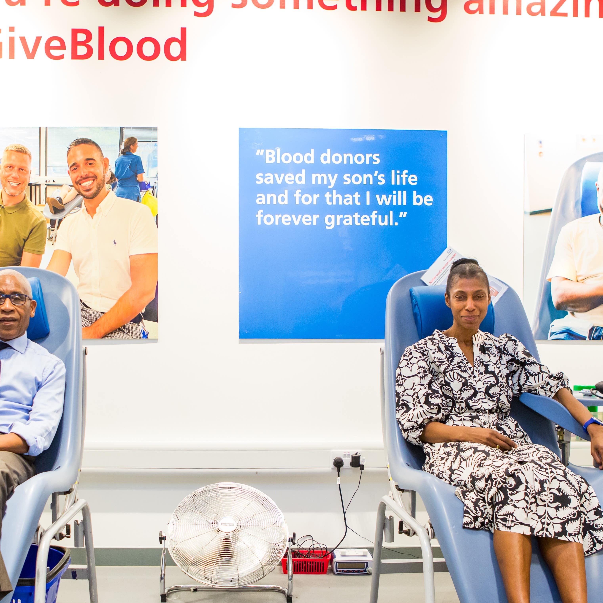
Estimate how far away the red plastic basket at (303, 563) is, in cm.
274.4
